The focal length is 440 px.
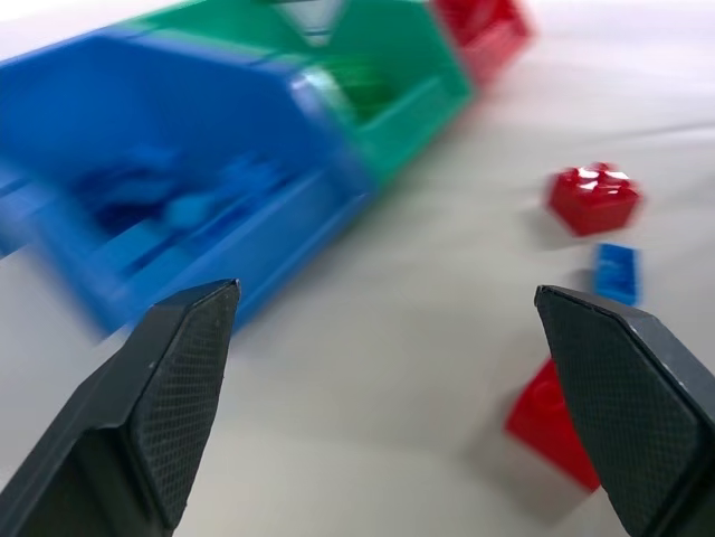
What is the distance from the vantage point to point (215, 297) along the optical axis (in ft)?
0.287

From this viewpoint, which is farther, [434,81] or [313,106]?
[434,81]

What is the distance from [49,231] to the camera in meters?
0.145

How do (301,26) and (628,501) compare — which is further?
(301,26)

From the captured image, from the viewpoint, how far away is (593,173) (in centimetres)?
22.2

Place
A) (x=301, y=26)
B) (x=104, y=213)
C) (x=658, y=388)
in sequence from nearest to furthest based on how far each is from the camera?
1. (x=658, y=388)
2. (x=104, y=213)
3. (x=301, y=26)

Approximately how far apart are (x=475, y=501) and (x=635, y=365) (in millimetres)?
88

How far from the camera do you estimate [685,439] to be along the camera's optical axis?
0.059m

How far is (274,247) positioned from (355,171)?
0.173ft

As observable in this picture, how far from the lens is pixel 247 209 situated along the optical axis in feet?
0.633

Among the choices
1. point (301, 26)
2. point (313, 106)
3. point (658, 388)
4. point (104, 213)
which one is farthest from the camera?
point (301, 26)

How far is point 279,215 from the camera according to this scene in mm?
175

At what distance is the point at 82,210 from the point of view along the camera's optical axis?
9.10 inches

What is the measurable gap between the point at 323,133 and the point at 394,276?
0.072 metres

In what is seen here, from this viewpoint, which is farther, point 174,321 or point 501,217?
point 501,217

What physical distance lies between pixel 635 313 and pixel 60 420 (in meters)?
0.091

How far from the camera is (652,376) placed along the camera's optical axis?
65 mm

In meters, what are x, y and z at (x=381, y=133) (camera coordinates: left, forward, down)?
(-0.012, 0.218, -0.068)

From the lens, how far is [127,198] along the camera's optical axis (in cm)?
24.0

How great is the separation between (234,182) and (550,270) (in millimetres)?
157

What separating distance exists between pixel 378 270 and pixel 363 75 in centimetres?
12.9

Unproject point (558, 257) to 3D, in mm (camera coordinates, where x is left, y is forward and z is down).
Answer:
(-97, 211, -6)

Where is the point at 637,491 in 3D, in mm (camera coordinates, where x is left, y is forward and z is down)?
(-43, 67, 34)
